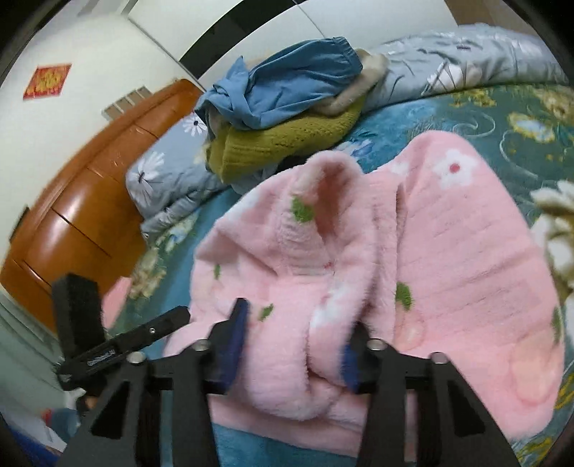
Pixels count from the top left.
In this image, the depth of the spot at <135, 267> is roughly 81 centimeters.
Relative to the camera, the spot at <263, 73> sits at a depth of 32 centimeters.
The z-distance from the camera to the spot at <339, 63> is 28 centimeters.
